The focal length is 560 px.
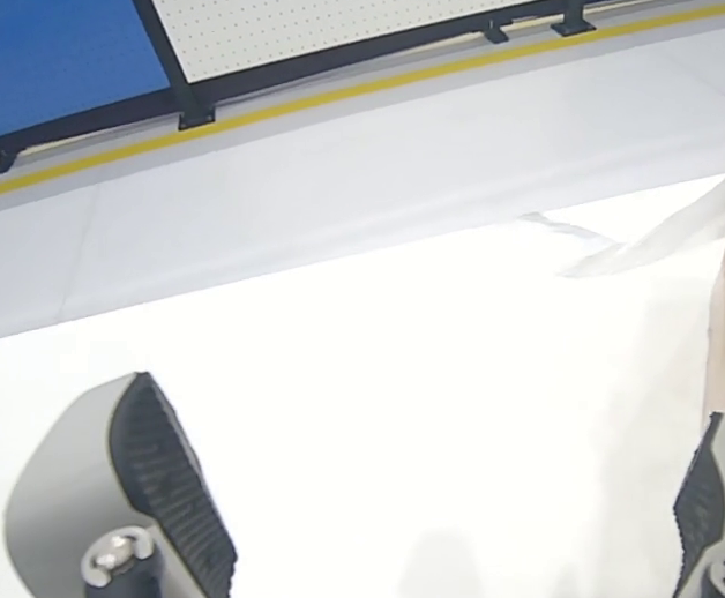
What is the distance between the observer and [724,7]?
7.051 ft

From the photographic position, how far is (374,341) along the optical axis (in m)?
0.327

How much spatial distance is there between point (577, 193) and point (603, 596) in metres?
1.410

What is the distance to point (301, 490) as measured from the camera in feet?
0.864

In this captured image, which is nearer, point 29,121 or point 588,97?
point 588,97

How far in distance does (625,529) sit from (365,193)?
1.505 metres

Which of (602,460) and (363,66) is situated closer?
(602,460)

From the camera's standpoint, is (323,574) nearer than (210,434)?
Yes

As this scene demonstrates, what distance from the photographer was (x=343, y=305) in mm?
357

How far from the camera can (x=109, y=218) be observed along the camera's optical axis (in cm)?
184.6

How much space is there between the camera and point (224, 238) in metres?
1.627

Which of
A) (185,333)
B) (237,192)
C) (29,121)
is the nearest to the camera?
(185,333)

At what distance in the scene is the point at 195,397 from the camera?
32.7 centimetres

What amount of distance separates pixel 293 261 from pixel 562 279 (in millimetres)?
1194

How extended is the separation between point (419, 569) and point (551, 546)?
57 mm

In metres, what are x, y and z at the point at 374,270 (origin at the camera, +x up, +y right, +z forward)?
(0.018, 0.009, 0.375)

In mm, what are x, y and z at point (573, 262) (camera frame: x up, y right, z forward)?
(23, 130, 338)

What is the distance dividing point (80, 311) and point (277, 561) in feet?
4.736

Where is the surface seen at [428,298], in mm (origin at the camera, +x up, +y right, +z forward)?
(0, 41, 344)

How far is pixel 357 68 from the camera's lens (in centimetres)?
233.5

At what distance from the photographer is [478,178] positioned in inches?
63.20

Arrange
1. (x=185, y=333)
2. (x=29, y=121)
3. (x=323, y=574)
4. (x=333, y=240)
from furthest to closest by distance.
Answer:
(x=29, y=121) > (x=333, y=240) > (x=185, y=333) > (x=323, y=574)

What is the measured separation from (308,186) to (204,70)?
77.2 cm
